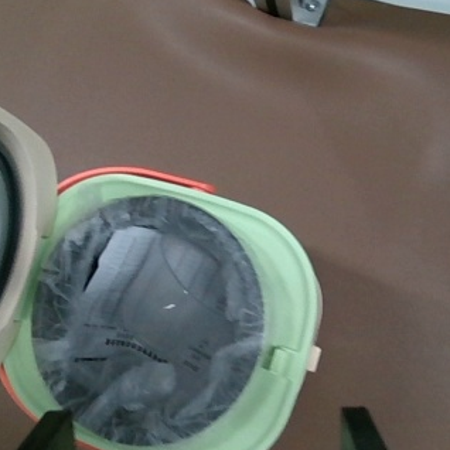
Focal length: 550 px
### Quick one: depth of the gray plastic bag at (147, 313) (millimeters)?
321 millimeters

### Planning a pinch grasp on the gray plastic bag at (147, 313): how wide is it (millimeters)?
139 millimeters

